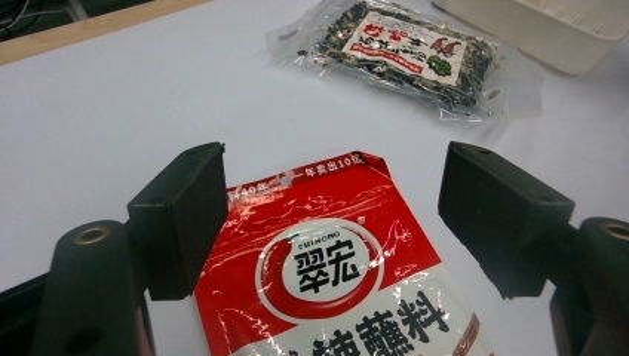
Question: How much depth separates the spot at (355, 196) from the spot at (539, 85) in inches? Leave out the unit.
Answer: 3.6

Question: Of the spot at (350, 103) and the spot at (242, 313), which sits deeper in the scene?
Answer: spot at (350, 103)

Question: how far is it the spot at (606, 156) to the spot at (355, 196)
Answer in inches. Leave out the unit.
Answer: 10.1

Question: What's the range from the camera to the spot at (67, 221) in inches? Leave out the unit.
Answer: 8.5

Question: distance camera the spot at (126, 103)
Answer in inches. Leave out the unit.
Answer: 11.2

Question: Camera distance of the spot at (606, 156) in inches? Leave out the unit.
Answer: 11.9

